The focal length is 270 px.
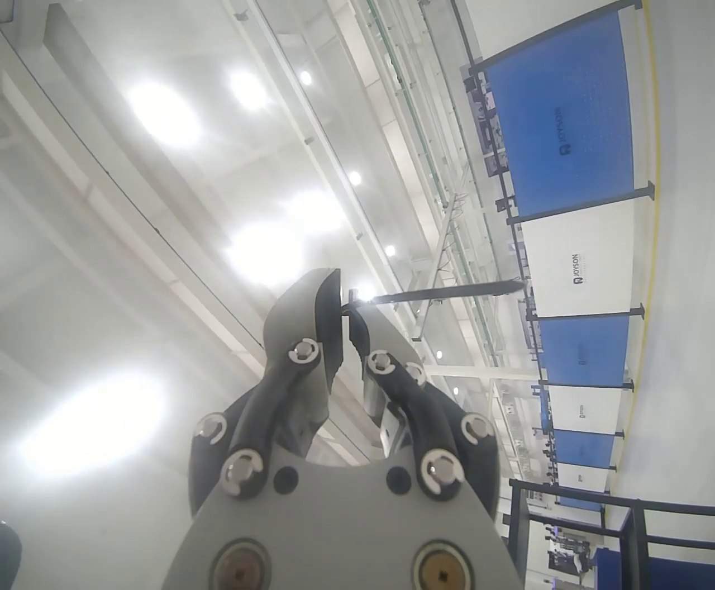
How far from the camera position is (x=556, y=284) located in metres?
3.088

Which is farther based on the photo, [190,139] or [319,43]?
[319,43]

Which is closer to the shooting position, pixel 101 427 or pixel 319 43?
pixel 101 427

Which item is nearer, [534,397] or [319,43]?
[319,43]

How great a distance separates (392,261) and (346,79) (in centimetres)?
331.5

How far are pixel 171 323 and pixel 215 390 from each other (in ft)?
4.261

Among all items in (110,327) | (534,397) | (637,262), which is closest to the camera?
(637,262)

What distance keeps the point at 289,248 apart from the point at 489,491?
4.982 m

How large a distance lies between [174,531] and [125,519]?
68.6cm

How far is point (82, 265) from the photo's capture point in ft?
10.608

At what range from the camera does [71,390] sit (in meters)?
2.892

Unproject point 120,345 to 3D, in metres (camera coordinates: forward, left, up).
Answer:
(3.418, 3.019, -0.674)

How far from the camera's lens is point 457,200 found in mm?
5316

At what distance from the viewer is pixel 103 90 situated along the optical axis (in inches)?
124.17

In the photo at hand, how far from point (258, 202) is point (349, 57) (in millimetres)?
2735

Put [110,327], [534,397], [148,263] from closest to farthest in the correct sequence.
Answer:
[110,327] < [148,263] < [534,397]

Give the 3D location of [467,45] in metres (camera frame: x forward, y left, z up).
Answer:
(2.095, -1.012, 2.091)

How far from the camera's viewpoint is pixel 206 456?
0.066m

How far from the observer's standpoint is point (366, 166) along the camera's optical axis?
4.999 meters

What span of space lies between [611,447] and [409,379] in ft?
19.413

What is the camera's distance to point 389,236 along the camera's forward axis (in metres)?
5.452

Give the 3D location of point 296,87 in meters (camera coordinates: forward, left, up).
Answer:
(3.705, 0.727, 2.967)

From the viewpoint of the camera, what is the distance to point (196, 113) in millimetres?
3645
